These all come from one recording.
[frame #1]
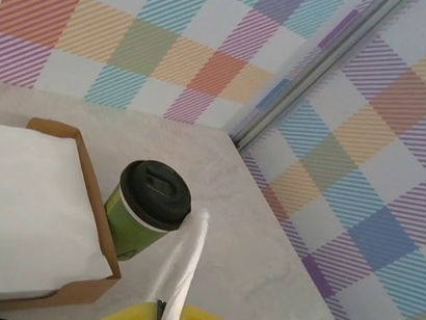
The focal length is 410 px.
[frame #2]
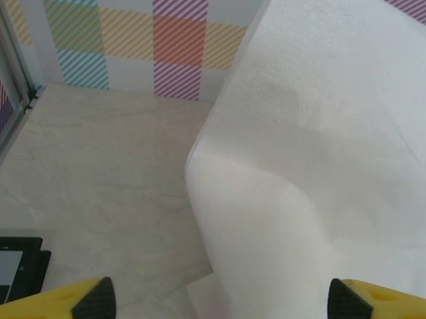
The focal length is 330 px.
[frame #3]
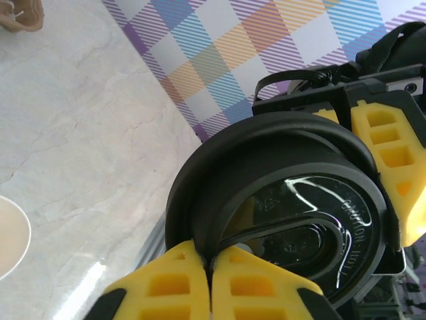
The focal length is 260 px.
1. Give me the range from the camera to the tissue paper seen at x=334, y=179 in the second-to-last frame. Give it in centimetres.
~14.5 cm
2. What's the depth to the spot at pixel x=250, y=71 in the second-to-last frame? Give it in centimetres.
~12.9 cm
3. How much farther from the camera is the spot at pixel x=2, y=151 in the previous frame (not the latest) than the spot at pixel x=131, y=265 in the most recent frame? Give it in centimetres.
11.6 cm
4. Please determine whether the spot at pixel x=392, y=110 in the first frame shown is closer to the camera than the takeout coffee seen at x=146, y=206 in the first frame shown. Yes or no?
No
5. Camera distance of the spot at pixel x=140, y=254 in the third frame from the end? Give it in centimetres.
~51.7 cm
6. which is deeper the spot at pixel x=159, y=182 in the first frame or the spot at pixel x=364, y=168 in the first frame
The spot at pixel x=364, y=168 in the first frame
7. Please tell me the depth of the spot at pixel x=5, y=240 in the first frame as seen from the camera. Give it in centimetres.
~35.6 cm
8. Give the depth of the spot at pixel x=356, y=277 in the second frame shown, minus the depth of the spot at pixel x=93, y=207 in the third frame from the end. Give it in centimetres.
-29.3 cm
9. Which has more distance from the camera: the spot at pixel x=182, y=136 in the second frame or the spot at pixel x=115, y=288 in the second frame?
The spot at pixel x=182, y=136 in the second frame
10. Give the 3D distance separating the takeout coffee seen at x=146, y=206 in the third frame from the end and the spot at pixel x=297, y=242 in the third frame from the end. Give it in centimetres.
~54.4 cm
